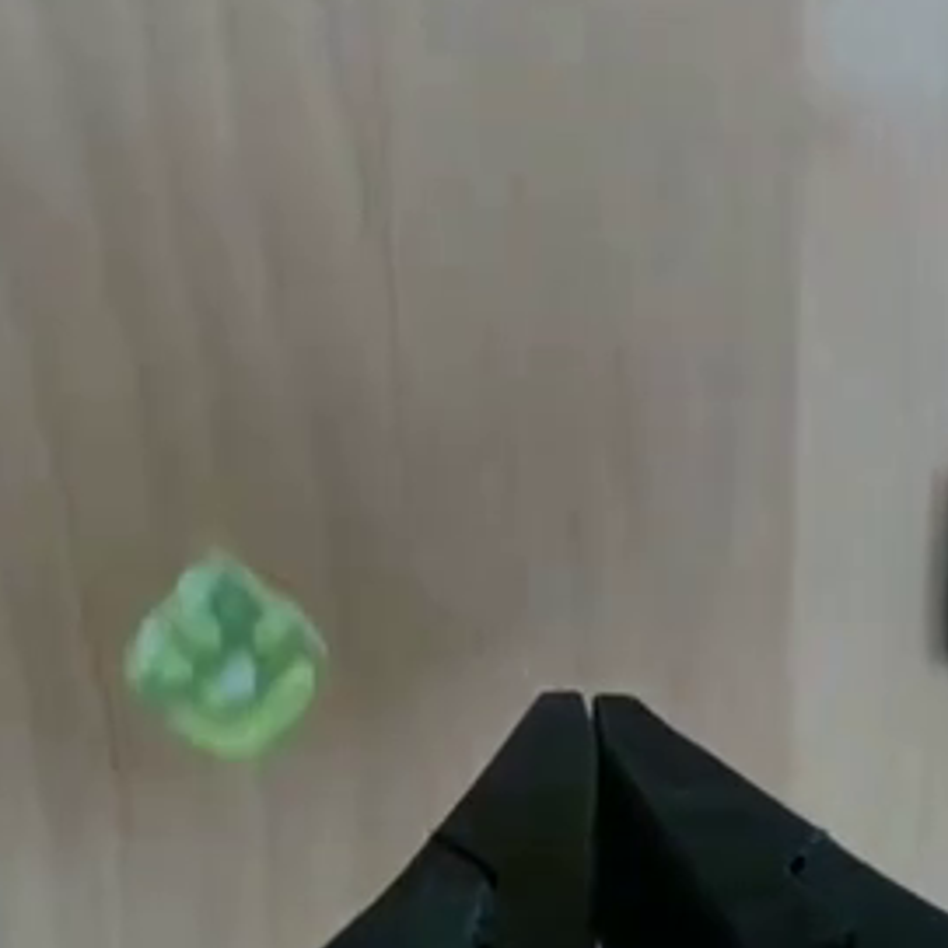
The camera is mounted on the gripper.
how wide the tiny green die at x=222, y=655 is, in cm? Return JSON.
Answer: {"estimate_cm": 2}
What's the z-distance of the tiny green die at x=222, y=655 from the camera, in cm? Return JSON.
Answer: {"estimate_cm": 11}
